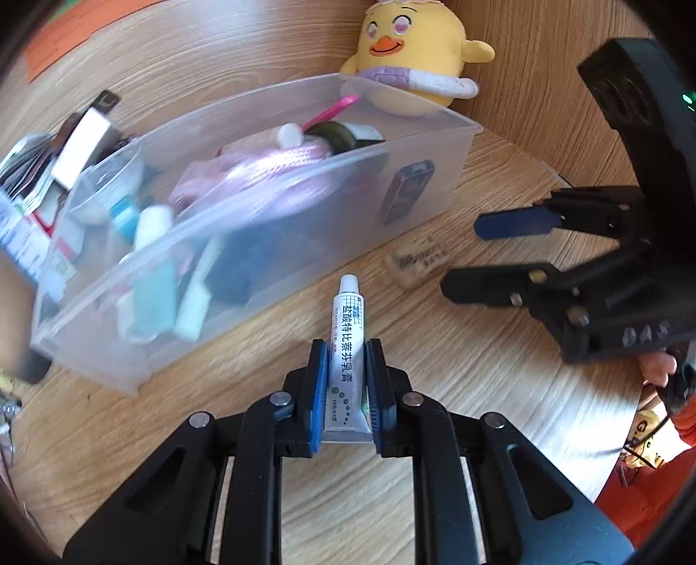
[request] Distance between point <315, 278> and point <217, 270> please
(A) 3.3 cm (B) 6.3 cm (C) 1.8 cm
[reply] (B) 6.3 cm
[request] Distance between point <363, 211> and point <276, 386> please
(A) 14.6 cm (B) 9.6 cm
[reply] (B) 9.6 cm
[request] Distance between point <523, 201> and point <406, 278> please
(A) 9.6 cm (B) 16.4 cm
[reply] (B) 16.4 cm
